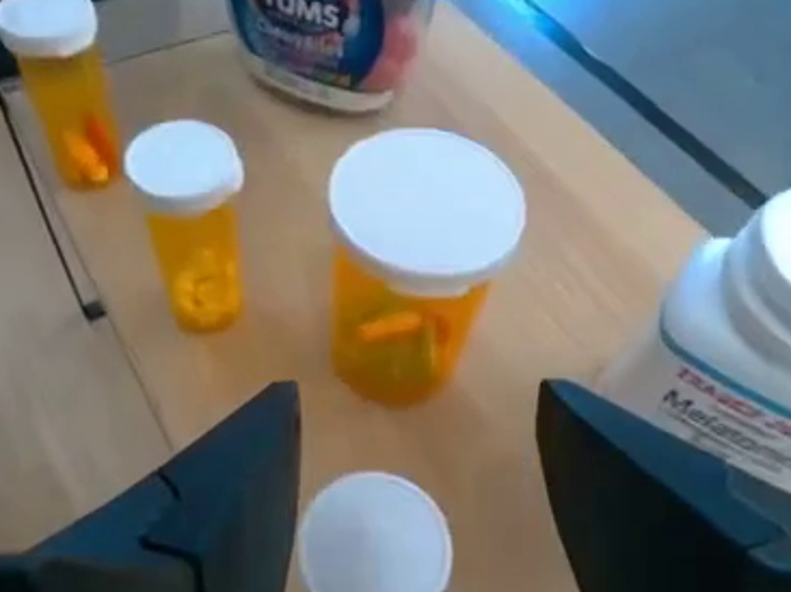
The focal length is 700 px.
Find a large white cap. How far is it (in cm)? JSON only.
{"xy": [372, 534], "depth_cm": 11.8}
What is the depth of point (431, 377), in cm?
19.3
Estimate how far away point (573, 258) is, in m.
0.241
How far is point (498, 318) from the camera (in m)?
0.223
